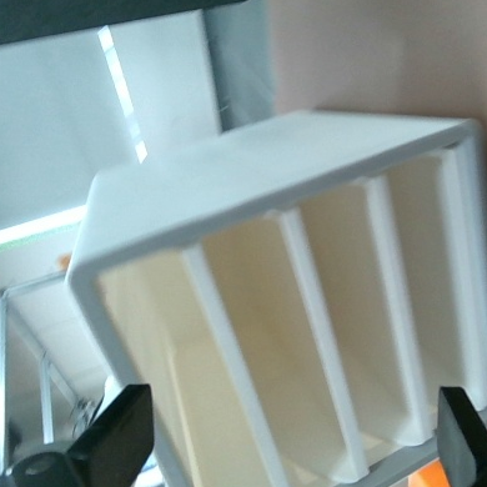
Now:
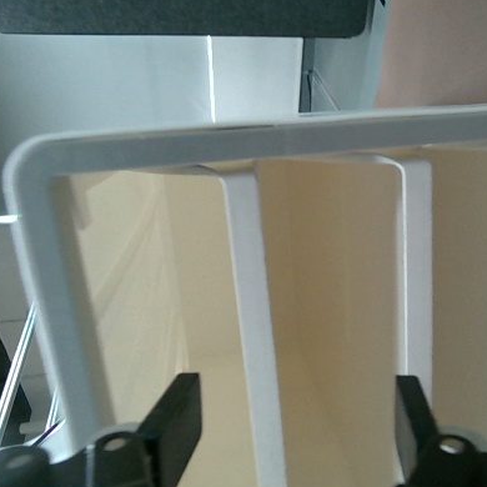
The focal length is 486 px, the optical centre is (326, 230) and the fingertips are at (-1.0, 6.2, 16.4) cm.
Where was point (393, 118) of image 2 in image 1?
[268, 193]
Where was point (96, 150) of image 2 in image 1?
[110, 258]
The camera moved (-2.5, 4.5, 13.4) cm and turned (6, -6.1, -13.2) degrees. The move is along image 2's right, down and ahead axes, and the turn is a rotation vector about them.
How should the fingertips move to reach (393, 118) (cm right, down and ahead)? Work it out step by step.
Same point in image 1: (268, 193)
Lens distortion: small
Without the rotation = (268, 193) rotated by (-6, 6.1, 13.2) degrees = (324, 237)
Parallax in y = 237 - 118 = 119 px
Pixels from centre = 237 - 230 = 7 px
Depth = (focal length * move down - pixels from centre * move ahead) / parallax = (486 * 4.5 - 7 * 13.4) / 119 = (2187 - 93.8) / 119 = 2093.2 / 119 = 17.6 cm
Right of the camera = (x - centre x) * depth / focal length = (393 - 326) * 17.6 / 486 = 2.4 cm
Down from the camera = (y - centre y) * depth / focal length = (118 - 230) * 17.6 / 486 = -4.1 cm
From the fingertips = (right, down, depth) - fingertips = (2.4, -4.1, 17.6) - (-1.0, 6.2, 16.4) = (3.4, -10.3, 1.2) cm
Between the fingers? no
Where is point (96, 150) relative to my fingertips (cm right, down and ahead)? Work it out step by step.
Same point in image 1: (110, 258)
Lens distortion: small
Without the rotation = (110, 258) rotated by (-6, 6.1, 13.2) degrees = (162, 264)
Parallax in y = 264 - 150 = 114 px
Pixels from centre = 264 - 230 = 34 px
Depth = (focal length * move down - pixels from centre * move ahead) / parallax = (486 * 4.5 - 34 * 13.4) / 114 = (2187 - 455.6) / 114 = 1731.4 / 114 = 15.2 cm
Right of the camera = (x - centre x) * depth / focal length = (96 - 326) * 15.2 / 486 = -7.2 cm
Down from the camera = (y - centre y) * depth / focal length = (150 - 230) * 15.2 / 486 = -2.5 cm
From the fingertips = (right, down, depth) - fingertips = (-7.2, -2.5, 15.2) - (-1.0, 6.2, 16.4) = (-6.2, -8.7, -1.2) cm
Between the fingers? no
